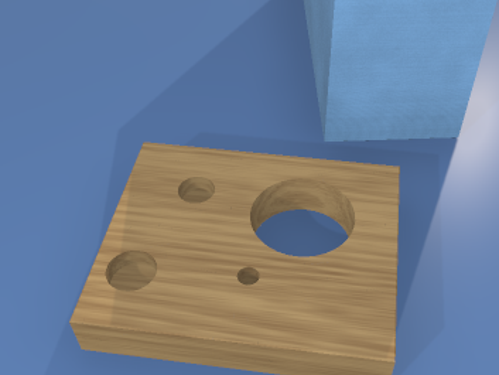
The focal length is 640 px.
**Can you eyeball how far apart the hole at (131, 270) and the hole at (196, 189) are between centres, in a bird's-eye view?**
5.2 centimeters.

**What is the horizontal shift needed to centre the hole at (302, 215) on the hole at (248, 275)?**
4.1 centimeters.

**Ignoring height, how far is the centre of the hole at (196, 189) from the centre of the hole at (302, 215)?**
5.2 centimeters.

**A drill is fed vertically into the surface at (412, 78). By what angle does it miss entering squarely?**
90°.

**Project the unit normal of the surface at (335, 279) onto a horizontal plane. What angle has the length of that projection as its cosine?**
90°.

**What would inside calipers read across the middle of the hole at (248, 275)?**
0.9 centimeters.

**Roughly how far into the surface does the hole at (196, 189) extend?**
0.9 centimeters.

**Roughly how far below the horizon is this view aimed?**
45°.

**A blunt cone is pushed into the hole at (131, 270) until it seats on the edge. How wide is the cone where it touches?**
2.1 centimeters.

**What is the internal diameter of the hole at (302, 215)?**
4.7 centimeters.

